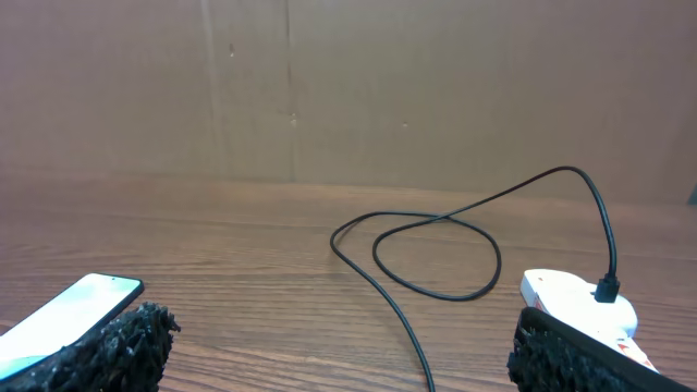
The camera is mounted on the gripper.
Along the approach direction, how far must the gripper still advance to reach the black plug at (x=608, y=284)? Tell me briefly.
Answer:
0.152 m.
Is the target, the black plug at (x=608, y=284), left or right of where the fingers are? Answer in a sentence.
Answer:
It's right for the black plug at (x=608, y=284).
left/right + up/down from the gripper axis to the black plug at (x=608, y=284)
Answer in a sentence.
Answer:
Move the gripper 0.207 m right and 0.109 m down.
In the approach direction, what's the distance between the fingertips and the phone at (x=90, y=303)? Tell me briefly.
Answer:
Roughly 0.202 m.
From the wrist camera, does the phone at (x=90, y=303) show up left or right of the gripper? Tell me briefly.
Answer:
Left, as far as I can tell.
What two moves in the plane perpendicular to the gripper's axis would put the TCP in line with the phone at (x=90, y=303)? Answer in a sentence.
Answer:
In the gripper frame, pointing the fingers straight at the phone at (x=90, y=303) calls for a shift of 0.258 m left and 0.175 m down.
